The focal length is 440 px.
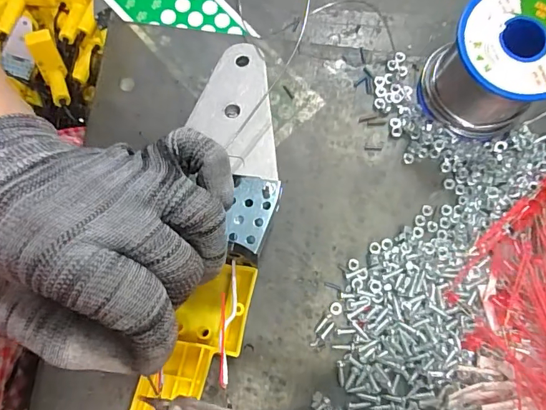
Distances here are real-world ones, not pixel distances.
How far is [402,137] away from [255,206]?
0.110 m

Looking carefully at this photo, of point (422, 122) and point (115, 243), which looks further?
point (422, 122)

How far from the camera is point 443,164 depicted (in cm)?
28.1

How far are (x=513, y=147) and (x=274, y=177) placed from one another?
0.154m

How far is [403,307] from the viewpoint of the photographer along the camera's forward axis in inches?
10.10

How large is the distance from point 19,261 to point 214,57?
7.84 inches

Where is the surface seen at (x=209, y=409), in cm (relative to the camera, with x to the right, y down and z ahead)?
(-2.5, 8.1, 17.0)

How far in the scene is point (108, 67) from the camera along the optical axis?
0.954ft

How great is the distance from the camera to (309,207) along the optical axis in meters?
0.275

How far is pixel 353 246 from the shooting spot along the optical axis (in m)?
0.271

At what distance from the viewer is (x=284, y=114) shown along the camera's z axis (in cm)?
28.9

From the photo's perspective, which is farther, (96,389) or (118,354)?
(96,389)

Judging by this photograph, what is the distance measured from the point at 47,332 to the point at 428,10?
0.991 ft

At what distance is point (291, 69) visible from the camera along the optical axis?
0.965ft

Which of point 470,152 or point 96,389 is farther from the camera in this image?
point 470,152

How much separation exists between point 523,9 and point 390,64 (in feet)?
0.261

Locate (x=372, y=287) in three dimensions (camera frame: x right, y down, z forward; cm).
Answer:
(6.0, 5.0, 26.1)

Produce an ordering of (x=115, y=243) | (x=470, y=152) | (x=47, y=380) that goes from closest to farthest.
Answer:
(x=115, y=243) → (x=47, y=380) → (x=470, y=152)

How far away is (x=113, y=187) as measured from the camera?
16.4cm

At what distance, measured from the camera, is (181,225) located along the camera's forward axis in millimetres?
172

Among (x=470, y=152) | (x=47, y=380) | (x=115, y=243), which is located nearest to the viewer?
(x=115, y=243)

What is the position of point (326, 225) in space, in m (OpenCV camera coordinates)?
(0.033, 0.013, 0.274)
